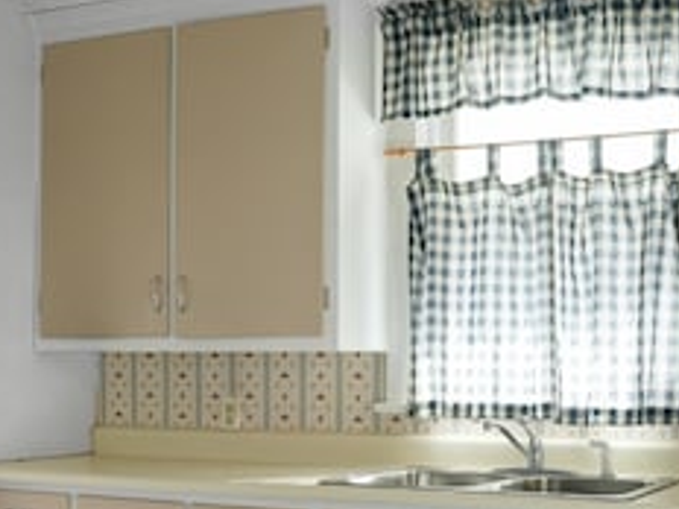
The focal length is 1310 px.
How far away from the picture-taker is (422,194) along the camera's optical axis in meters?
4.15

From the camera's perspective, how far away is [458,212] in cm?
408

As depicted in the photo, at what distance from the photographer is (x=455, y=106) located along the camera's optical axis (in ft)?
13.4

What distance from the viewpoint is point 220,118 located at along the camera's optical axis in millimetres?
4198

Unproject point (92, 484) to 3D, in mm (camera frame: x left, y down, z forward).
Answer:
(727, 679, 3896)

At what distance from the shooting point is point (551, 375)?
390 cm

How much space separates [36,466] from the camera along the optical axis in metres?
4.26

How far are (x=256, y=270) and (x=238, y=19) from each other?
788 millimetres

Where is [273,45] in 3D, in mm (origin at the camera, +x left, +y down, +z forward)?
(197, -638, 4121)

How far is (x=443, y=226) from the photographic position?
410cm

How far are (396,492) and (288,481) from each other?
413mm

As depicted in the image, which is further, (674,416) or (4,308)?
(4,308)

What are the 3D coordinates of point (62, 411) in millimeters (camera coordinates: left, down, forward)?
(967, 553, 4663)

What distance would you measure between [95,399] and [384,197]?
138cm

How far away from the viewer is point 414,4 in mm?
4180

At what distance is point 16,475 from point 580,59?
6.95ft

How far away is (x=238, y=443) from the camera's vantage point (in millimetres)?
4459

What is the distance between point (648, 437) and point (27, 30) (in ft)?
8.11

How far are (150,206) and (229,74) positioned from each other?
504 millimetres

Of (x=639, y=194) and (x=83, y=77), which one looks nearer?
(x=639, y=194)

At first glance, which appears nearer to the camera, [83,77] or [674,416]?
[674,416]
